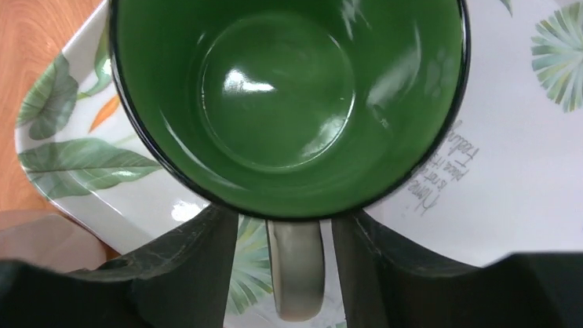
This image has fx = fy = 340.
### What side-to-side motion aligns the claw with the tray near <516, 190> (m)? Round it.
Right: 0.16 m

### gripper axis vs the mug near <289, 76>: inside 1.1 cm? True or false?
False

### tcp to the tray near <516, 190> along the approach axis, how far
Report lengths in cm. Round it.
5 cm

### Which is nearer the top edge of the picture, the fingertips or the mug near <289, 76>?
The mug near <289, 76>

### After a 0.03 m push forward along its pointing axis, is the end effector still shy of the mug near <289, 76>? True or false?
True

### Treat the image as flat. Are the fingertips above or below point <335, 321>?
Above

